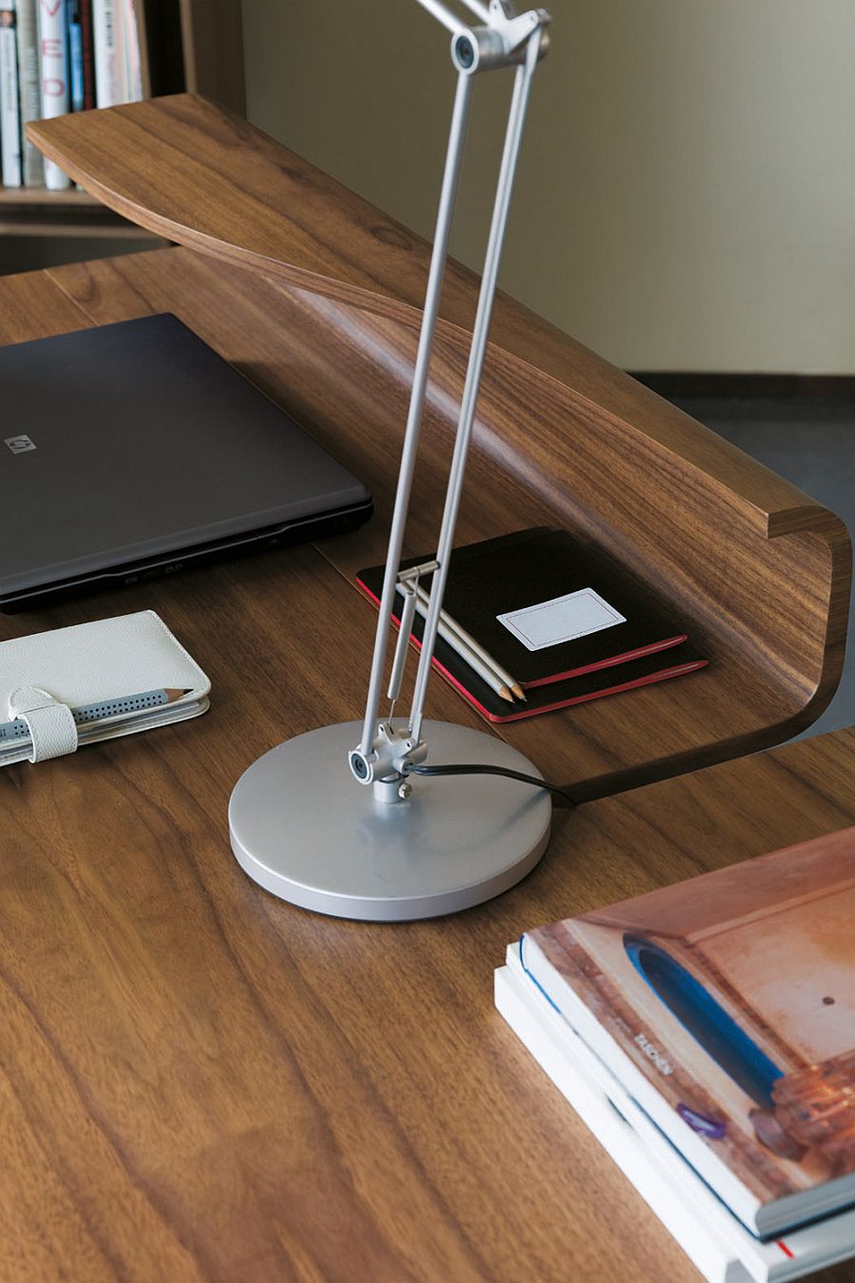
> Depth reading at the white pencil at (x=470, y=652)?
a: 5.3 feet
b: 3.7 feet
a
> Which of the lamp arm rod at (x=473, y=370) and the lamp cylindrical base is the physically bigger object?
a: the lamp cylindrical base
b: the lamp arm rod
b
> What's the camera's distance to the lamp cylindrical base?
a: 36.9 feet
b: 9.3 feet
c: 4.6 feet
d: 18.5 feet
c
